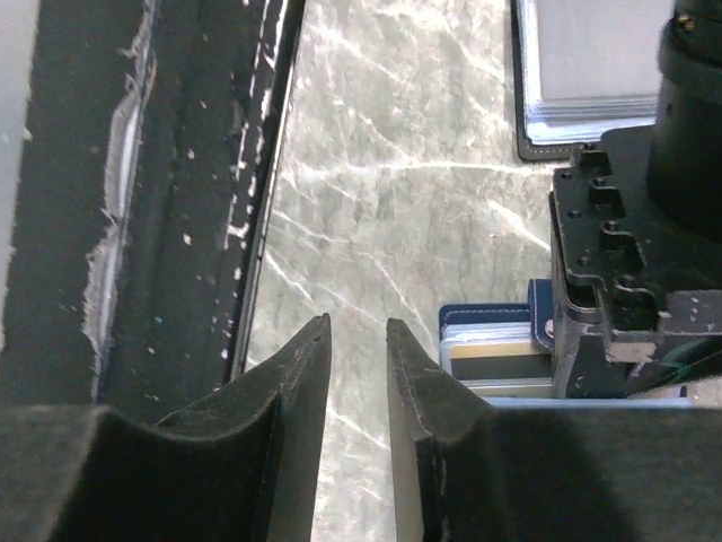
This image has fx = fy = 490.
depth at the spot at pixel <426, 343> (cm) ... 24
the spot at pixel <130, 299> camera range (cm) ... 25
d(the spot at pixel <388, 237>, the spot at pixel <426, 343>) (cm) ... 6
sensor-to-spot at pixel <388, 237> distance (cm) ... 24
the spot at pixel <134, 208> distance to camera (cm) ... 24
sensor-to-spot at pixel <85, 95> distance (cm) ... 24
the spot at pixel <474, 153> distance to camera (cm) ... 23
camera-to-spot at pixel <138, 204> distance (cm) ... 24
